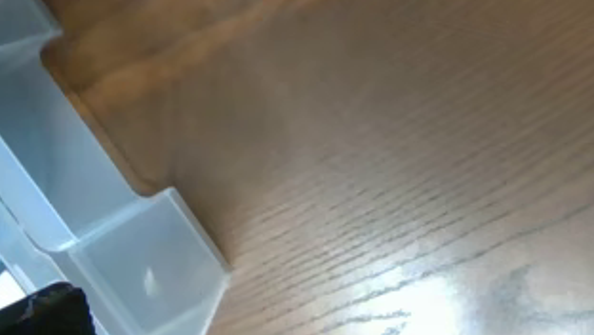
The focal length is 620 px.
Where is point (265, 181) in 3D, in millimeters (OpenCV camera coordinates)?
(-16, 7, 348)

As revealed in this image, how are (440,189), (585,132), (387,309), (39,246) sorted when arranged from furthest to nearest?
(387,309) > (440,189) > (585,132) > (39,246)

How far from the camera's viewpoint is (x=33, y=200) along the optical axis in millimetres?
255

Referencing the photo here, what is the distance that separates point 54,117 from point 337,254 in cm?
16.9

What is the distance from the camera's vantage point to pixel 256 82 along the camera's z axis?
332mm

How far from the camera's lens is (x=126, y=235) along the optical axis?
1.019 feet

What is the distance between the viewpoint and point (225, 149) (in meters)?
0.35

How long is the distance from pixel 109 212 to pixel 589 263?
0.840ft

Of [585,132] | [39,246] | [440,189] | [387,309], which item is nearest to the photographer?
[39,246]

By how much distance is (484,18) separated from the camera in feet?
0.97

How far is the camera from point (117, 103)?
35.3 cm

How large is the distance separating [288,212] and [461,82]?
11.9 cm

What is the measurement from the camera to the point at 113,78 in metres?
0.35

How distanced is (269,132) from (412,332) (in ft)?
0.46

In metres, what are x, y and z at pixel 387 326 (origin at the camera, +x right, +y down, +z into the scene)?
(0.053, 0.090, 0.357)

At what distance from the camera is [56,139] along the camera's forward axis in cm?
34.1

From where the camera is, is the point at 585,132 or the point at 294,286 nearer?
the point at 585,132

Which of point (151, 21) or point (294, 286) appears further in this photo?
point (294, 286)

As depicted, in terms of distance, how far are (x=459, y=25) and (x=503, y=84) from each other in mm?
38

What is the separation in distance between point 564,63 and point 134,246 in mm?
228

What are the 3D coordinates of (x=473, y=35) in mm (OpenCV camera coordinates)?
(89, -67, 299)

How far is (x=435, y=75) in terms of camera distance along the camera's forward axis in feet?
1.01

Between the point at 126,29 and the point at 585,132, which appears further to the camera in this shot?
the point at 126,29
